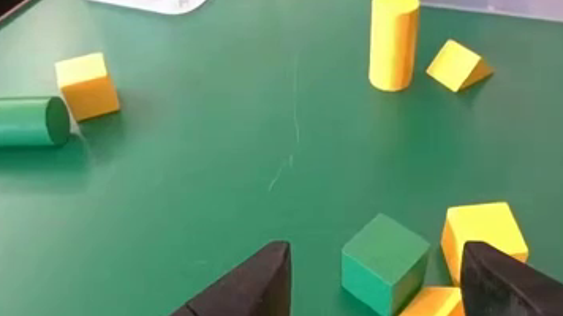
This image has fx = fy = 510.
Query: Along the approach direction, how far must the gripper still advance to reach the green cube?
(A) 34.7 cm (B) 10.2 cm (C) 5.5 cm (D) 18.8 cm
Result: (B)
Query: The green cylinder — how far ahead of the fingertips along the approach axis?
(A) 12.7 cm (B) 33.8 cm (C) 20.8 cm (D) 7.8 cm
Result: (C)
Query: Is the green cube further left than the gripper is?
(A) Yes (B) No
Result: (B)
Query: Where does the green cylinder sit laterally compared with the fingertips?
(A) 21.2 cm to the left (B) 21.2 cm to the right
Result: (A)
